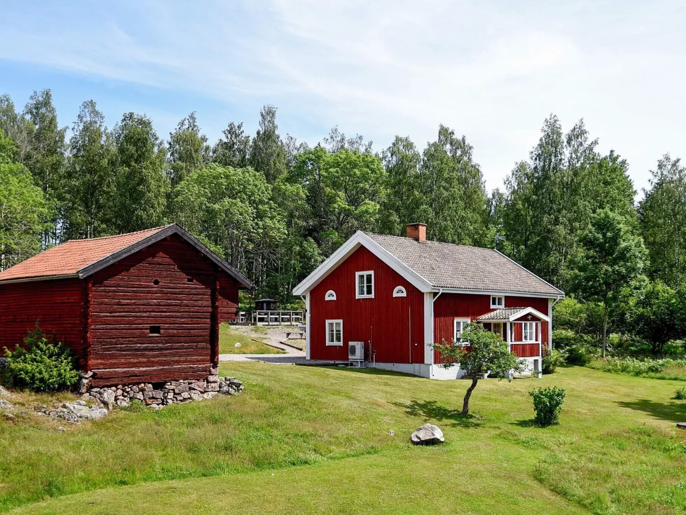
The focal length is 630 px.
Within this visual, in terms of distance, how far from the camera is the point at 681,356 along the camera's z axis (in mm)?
41954

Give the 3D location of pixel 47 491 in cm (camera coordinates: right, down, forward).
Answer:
(-630, 498, 1359)

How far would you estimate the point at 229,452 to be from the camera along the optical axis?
16.7 meters

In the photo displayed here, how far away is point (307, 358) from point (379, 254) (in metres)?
7.68

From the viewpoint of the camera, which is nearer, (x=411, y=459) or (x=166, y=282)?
(x=411, y=459)

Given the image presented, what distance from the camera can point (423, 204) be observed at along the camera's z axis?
57418mm

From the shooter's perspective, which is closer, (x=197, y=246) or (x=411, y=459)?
(x=411, y=459)

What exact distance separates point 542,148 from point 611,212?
15.5m

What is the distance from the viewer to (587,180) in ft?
182

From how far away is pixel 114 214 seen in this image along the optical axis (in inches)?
2169

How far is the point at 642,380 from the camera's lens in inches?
1389

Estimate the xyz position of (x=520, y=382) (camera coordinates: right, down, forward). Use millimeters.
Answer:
(9035, 6360, 32052)

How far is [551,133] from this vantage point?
57.6m

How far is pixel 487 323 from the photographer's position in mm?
34004

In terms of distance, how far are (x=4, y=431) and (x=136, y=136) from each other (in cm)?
4260

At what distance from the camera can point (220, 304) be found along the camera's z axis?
2287 cm

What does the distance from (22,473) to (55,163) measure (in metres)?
54.3

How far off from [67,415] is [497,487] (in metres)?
11.8

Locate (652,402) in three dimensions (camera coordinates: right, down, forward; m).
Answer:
(13.87, 6.47, 28.20)

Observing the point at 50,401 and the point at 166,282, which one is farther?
the point at 166,282

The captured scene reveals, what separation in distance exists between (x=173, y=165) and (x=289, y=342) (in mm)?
32159

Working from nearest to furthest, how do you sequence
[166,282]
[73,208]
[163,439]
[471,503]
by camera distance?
[471,503]
[163,439]
[166,282]
[73,208]

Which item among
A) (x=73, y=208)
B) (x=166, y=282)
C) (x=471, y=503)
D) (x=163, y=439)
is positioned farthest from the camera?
(x=73, y=208)
